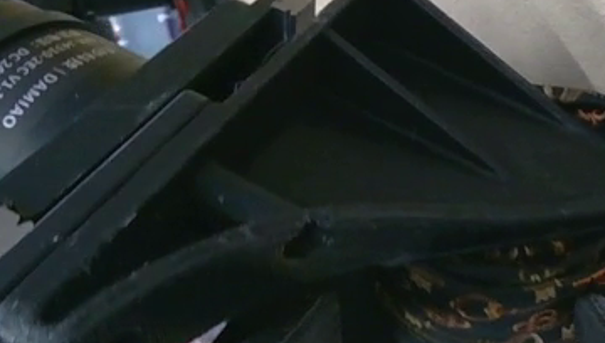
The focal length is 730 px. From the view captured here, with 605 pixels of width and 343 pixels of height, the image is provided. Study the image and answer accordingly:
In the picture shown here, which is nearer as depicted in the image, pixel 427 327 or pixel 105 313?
pixel 105 313

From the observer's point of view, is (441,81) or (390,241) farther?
(441,81)

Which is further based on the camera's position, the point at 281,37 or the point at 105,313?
the point at 281,37

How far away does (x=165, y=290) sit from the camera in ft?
0.373

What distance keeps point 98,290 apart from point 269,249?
2.5 cm

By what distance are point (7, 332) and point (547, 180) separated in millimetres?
96

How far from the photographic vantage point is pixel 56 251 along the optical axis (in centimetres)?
11.5

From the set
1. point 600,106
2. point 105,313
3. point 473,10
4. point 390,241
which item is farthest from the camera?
point 473,10

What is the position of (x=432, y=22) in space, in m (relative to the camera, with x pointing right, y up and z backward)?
(0.028, 0.032, -0.156)

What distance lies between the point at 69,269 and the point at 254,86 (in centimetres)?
4.4

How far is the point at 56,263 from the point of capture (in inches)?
4.48

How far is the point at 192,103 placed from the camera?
0.444ft

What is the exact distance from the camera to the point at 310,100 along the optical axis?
0.499ft

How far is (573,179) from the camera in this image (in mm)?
144

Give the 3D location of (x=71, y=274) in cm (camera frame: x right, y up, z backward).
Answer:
(-3.1, -1.4, -11.3)

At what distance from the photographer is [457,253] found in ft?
0.458

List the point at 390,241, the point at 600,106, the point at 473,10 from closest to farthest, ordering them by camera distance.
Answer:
the point at 390,241, the point at 600,106, the point at 473,10

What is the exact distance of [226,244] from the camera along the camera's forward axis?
118 mm

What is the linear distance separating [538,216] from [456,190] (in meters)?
0.017

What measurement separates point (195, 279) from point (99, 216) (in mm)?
17

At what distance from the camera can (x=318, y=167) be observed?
0.143m

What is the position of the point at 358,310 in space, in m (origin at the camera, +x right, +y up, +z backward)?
(0.014, -0.032, -0.173)
